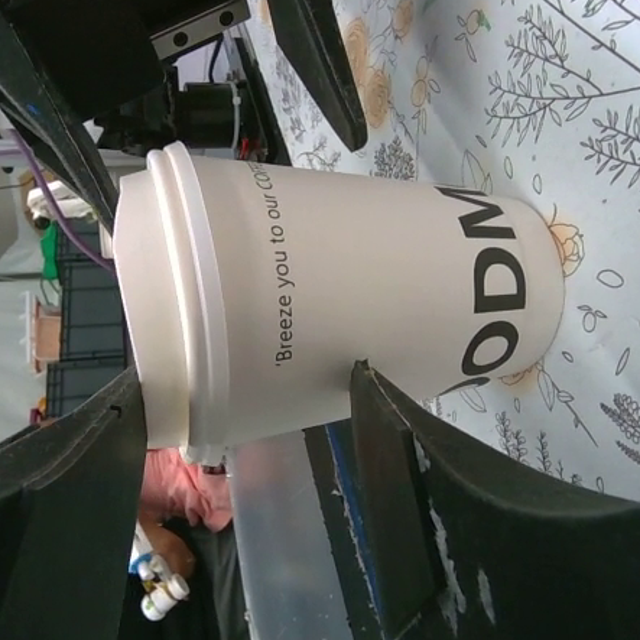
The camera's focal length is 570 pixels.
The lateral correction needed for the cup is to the right.
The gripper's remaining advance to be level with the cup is one centimetre.
